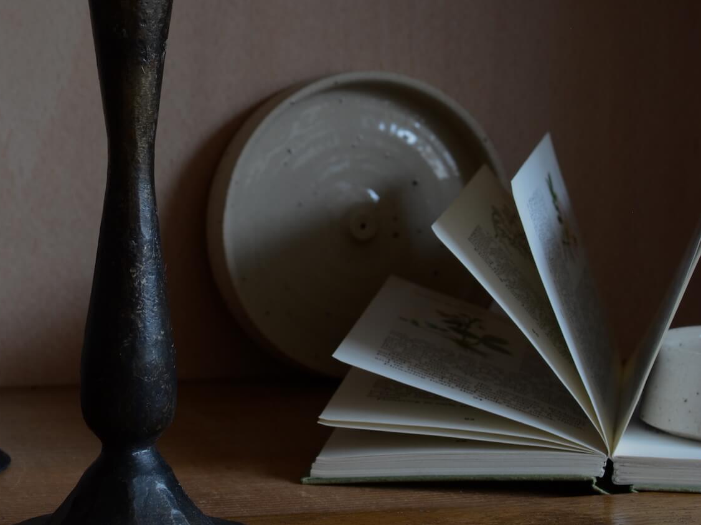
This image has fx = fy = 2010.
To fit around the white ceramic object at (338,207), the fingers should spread 11.8cm.
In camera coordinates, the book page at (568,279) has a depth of 69.2cm.
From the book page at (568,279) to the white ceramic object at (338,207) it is 12.6cm.
